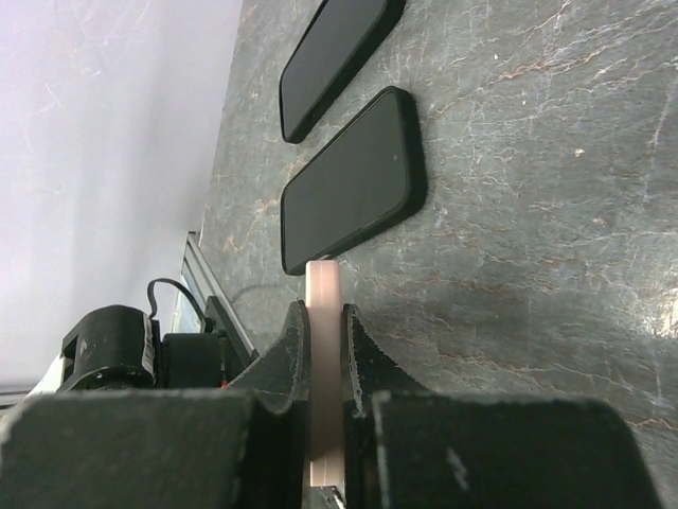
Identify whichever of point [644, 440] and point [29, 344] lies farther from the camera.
point [29, 344]

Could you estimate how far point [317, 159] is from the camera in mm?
290 mm

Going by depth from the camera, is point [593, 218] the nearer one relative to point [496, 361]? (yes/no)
yes

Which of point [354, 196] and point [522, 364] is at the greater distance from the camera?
point [354, 196]

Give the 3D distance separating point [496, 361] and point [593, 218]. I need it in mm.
65 mm

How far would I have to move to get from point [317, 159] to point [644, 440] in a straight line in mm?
233 mm

